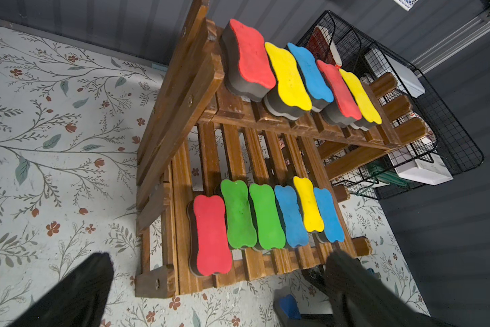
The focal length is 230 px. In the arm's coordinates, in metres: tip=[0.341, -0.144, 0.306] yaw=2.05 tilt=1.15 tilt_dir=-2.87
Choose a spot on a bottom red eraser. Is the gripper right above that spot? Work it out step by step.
Bottom red eraser: pixel (214, 254)
Where the gripper would land: (124, 298)
Error right in the picture ≈ 0.053 m
Error up in the picture ≈ 0.026 m
Picture right, in the arm's axes = (cos(yaw), sin(yaw)) = (cos(2.05), sin(2.05)) = (-0.461, 0.887)
Picture up, in the arm's axes = (-sin(yaw), cos(yaw)) = (-0.887, -0.461)
Move = error right * picture right + error up * picture up = 0.053 * (-0.461, 0.887) + 0.026 * (-0.887, -0.461) = (-0.047, 0.035) m
New position = tip + move = (0.341, -0.144) + (-0.047, 0.035) = (0.294, -0.109) m
Distance to move = sqrt((-0.047)^2 + 0.035^2) = 0.059 m
Lined up (within 0.02 m)? 0.059 >= 0.02, so no
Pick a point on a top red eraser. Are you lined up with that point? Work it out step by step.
Top red eraser: pixel (347, 105)
Where the gripper would land: (124, 298)
Error right in the picture ≈ 0.144 m
Error up in the picture ≈ 0.140 m
Picture right, in the arm's axes = (cos(yaw), sin(yaw)) = (cos(2.05), sin(2.05)) = (-0.461, 0.887)
Picture up, in the arm's axes = (-sin(yaw), cos(yaw)) = (-0.887, -0.461)
Move = error right * picture right + error up * picture up = 0.144 * (-0.461, 0.887) + 0.140 * (-0.887, -0.461) = (-0.191, 0.063) m
New position = tip + move = (0.341, -0.144) + (-0.191, 0.063) = (0.150, -0.081) m
Distance to move = sqrt((-0.191)^2 + 0.063^2) = 0.201 m
Lined up (within 0.02 m)? 0.201 >= 0.02, so no
